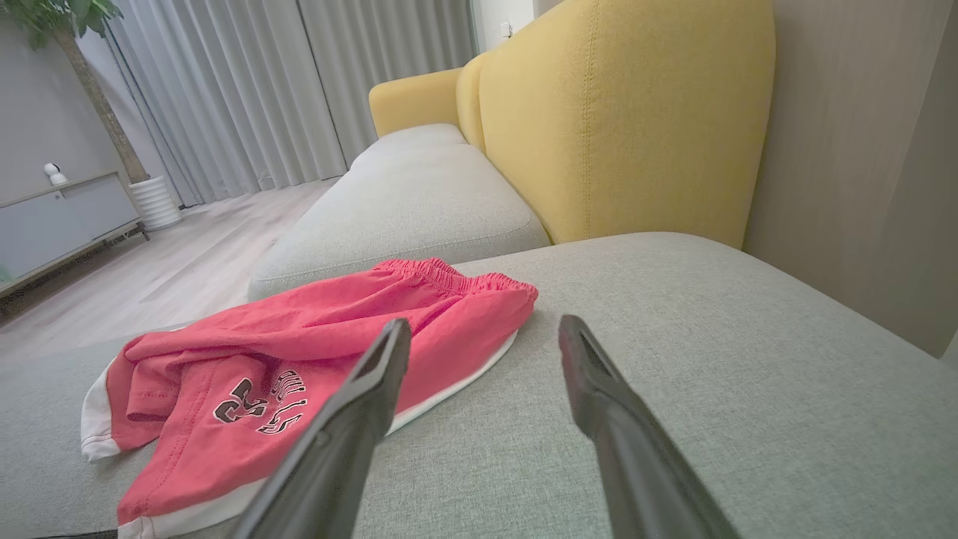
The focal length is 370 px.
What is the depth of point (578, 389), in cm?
8.8
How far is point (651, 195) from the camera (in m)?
0.55
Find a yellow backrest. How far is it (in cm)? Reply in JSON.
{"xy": [621, 120], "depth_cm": 50.4}
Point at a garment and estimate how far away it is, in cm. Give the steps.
Pixel: (299, 351)
Endpoints: (87, 458), (524, 324)
Span in pixels = √((524 - 87)² + (458 - 324)²) = 457 px
Actual span ≈ 31.3 cm
Distance from the camera = focal length · actual span / span in pixels = 370 · 31.3 / 457 = 25.3 cm
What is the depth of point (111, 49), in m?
2.82
